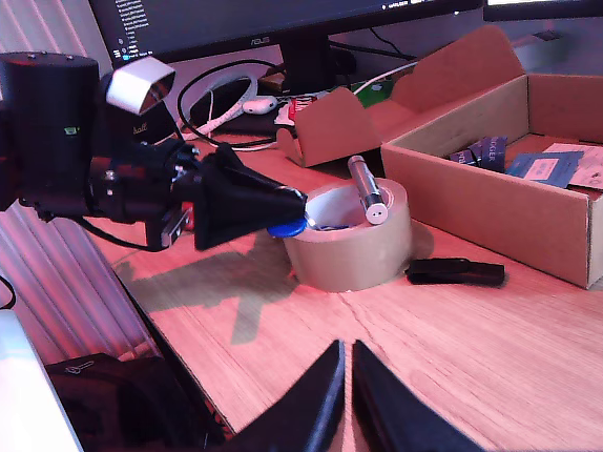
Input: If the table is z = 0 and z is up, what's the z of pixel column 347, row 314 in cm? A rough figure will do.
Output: It's 0 cm up.
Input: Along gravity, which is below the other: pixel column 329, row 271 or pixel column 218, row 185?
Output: It's pixel column 329, row 271.
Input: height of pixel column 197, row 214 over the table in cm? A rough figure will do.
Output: It's 9 cm up.
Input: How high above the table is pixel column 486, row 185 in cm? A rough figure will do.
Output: Its height is 6 cm.
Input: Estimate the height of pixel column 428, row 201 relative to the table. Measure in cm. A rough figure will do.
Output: It's 2 cm up.
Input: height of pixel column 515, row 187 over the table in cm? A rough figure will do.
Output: Its height is 6 cm.
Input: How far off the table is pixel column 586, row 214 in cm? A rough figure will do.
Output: It's 6 cm up.
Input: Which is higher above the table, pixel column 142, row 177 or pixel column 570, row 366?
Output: It's pixel column 142, row 177.
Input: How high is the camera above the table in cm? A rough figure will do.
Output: The camera is at 23 cm.
